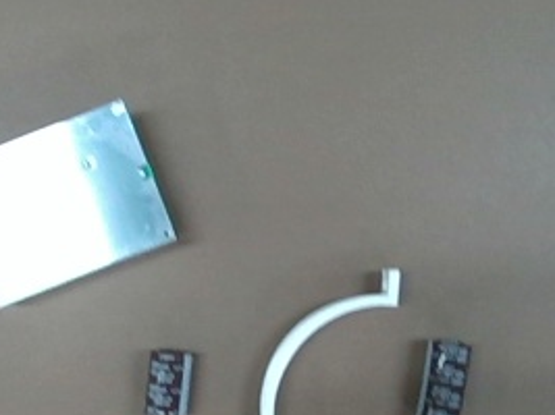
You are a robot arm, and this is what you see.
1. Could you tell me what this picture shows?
A flat silvery metal object, a curved white piece with a bent end, and two dark pieces with pale markings appear against a plain brown surface.
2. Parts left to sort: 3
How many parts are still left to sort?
There are 3 parts left to sort.
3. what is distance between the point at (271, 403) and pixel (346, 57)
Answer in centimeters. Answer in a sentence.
The point at (271, 403) and pixel (346, 57) sit about 25.0 centimetres from each other.
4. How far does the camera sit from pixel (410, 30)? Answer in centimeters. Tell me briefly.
Pixel (410, 30) lies at roughly 60.0 centimetres from the camera.
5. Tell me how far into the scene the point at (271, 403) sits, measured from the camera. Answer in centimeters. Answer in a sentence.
From the lens, the point at (271, 403) is about 55.8 centimetres away.
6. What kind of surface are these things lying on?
a plain brown surface
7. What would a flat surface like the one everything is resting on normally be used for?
holding or working on things
